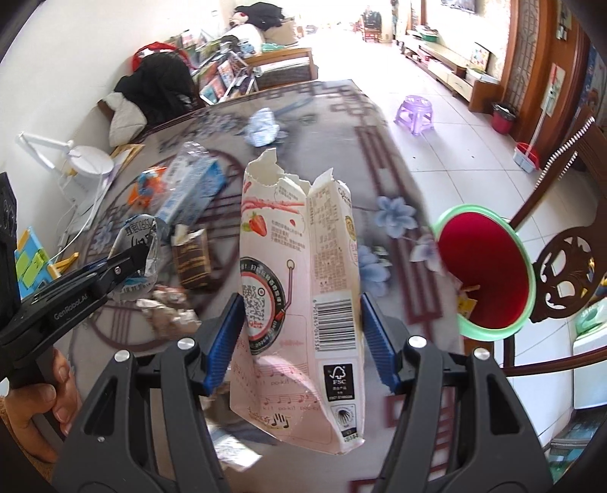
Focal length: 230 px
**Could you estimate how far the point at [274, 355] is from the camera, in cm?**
10.2 cm

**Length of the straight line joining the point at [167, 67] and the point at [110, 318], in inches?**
33.9 in

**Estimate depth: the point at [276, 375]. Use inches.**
3.9 in

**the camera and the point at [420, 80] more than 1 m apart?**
yes

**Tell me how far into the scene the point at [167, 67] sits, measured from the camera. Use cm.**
59.3 cm

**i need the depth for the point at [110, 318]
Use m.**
0.272 m

